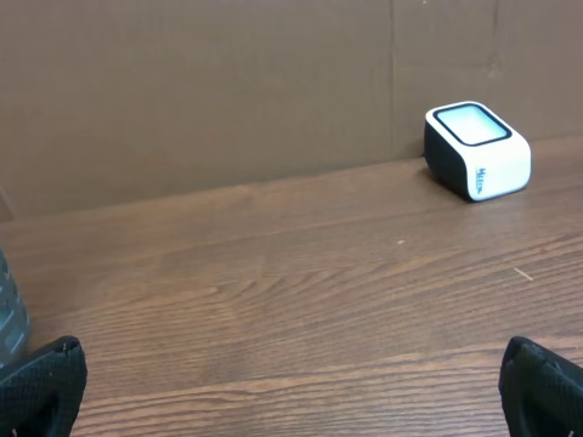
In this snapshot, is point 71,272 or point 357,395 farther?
point 71,272

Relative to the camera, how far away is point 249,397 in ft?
0.943

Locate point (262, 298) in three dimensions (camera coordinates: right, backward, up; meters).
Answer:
(-0.028, -0.383, -0.077)

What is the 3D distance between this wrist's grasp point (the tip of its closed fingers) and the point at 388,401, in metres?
0.209

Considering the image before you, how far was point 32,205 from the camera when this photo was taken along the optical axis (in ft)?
2.196

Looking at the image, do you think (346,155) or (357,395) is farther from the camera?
(346,155)

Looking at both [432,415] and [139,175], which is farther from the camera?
[139,175]

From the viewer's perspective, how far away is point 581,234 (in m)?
0.401

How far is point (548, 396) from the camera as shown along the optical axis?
7.2cm

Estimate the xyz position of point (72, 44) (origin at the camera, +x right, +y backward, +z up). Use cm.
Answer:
(-31.0, -55.0, 24.6)

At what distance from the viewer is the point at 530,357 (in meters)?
0.078

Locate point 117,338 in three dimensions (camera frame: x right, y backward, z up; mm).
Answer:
(-161, -361, -111)

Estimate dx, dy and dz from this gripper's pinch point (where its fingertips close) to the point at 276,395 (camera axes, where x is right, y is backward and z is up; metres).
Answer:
(-0.009, -0.191, -0.095)

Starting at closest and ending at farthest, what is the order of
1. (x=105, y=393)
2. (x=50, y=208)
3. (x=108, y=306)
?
(x=105, y=393) → (x=108, y=306) → (x=50, y=208)

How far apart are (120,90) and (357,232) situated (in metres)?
0.408

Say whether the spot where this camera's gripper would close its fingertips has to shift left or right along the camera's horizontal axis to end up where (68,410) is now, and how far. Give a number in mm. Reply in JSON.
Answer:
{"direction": "left", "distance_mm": 47}

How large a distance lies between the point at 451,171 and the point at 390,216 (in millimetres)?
102

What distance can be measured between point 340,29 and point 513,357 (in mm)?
549

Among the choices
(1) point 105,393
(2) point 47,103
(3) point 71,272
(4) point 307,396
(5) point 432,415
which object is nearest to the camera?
(5) point 432,415

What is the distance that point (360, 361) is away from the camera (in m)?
0.302

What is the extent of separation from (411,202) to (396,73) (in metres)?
0.204

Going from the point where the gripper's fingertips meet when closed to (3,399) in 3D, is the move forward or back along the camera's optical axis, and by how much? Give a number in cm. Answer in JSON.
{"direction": "back", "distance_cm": 2.8}

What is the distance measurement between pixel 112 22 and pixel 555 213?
0.613m

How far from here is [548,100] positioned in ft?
1.969

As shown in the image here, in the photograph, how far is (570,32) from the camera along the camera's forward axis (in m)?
0.555

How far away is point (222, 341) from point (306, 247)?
153 mm

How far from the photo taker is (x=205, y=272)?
433mm
